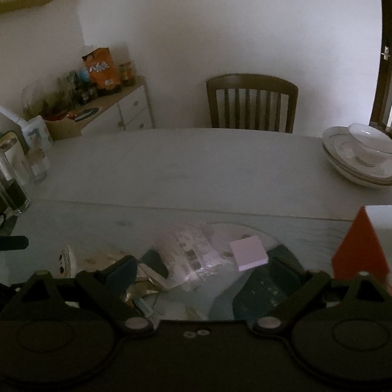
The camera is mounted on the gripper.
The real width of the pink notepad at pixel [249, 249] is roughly 0.043 metres.
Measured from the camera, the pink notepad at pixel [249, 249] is 0.303 metres away.
